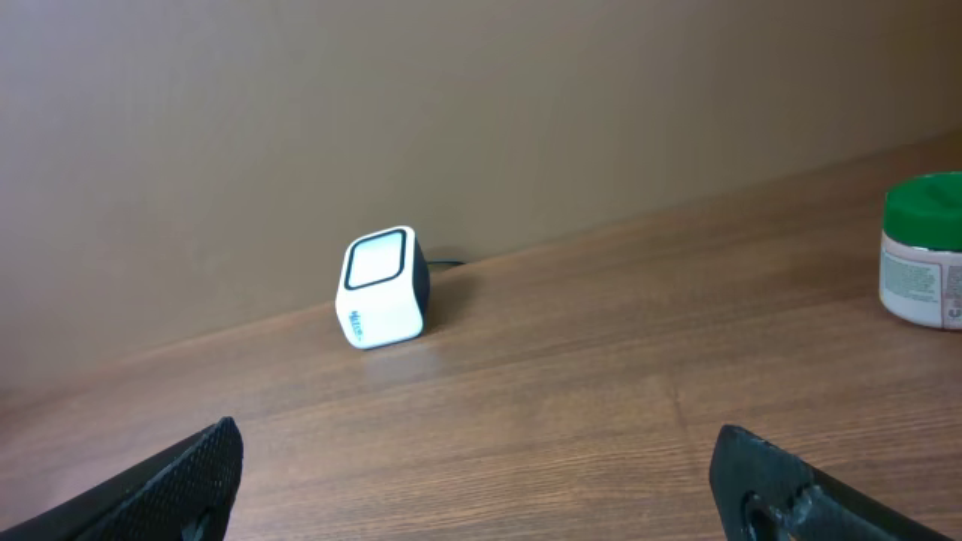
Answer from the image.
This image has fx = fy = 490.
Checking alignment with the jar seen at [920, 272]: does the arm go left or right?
right

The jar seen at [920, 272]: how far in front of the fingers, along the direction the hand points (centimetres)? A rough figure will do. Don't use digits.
twenty-one centimetres

